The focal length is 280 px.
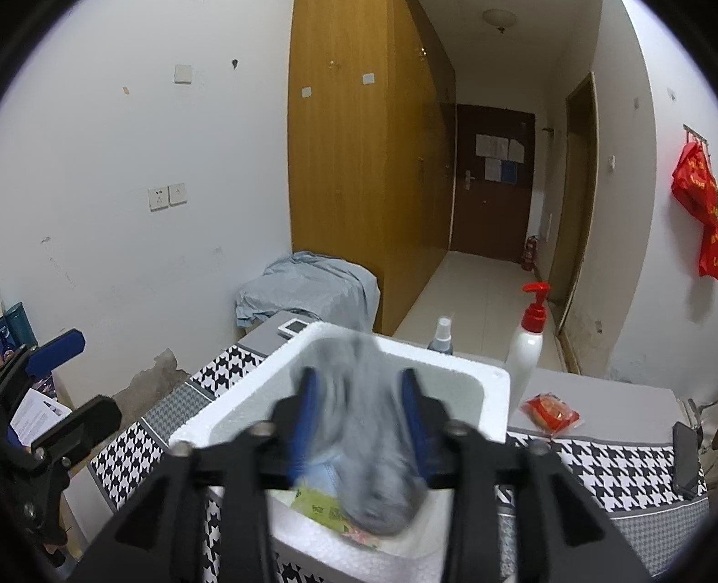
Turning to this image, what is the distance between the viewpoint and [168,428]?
0.29 m

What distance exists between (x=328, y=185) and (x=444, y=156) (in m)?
1.79

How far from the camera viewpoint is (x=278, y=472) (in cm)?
6.4

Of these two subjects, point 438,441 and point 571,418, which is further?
point 571,418

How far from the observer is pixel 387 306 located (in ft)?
5.36

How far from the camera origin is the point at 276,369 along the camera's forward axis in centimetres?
19.6

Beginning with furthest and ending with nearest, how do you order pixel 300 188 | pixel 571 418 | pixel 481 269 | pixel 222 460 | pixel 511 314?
pixel 481 269
pixel 511 314
pixel 300 188
pixel 571 418
pixel 222 460

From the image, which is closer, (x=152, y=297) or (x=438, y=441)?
(x=438, y=441)

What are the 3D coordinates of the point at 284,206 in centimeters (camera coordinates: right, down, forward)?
(-42.4, -48.9, 150.8)

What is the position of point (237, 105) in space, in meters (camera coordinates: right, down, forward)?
(-0.561, -0.877, 1.003)

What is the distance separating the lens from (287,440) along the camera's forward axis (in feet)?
0.24

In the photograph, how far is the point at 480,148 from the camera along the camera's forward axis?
118.47 inches

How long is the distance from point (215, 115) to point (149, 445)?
123.0 cm

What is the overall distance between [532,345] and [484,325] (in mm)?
1899

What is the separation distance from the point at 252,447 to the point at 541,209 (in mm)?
3884

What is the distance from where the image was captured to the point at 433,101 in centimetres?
185.4

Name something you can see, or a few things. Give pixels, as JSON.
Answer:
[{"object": "green-yellow plastic packet", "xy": [321, 506]}, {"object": "grey knitted sock", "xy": [372, 449]}]

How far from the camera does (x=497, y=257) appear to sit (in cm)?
345.7
